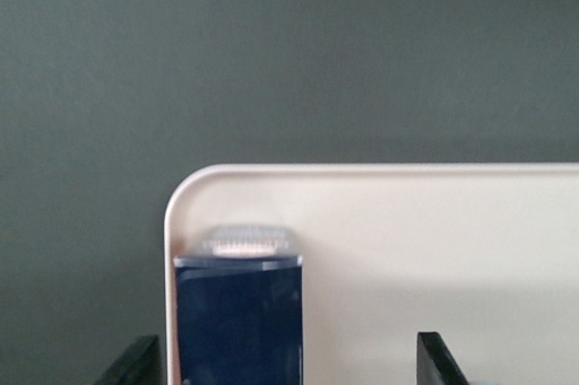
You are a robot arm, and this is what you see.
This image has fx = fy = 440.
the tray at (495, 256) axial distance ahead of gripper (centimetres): 12.2
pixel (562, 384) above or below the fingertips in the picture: below
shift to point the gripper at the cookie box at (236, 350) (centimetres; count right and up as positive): -1.7, -0.2
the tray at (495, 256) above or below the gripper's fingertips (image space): above
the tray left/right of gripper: right
